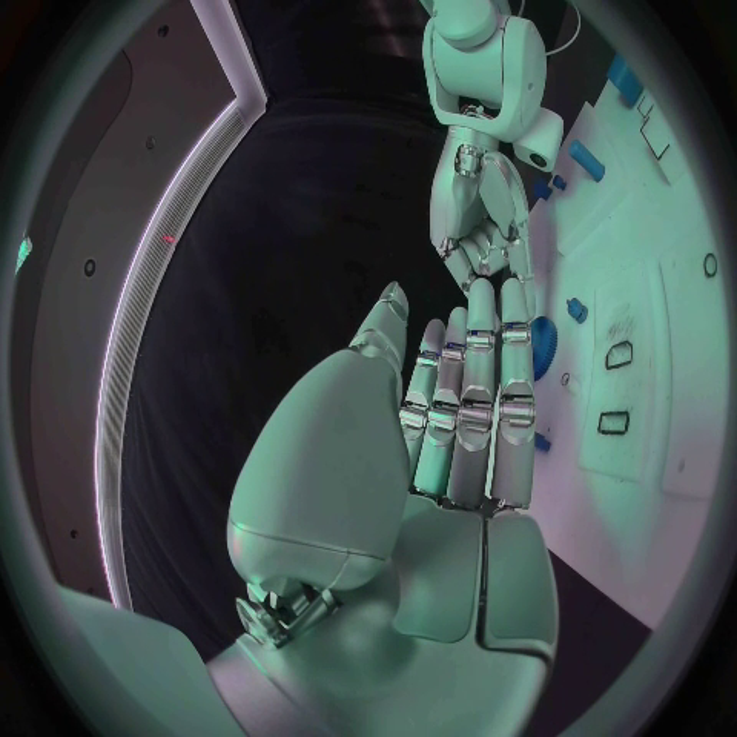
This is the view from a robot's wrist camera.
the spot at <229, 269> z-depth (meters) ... 0.75
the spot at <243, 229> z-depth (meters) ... 0.77
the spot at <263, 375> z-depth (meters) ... 0.70
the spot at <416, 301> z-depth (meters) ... 0.69
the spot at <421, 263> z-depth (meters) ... 0.70
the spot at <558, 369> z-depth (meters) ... 0.16
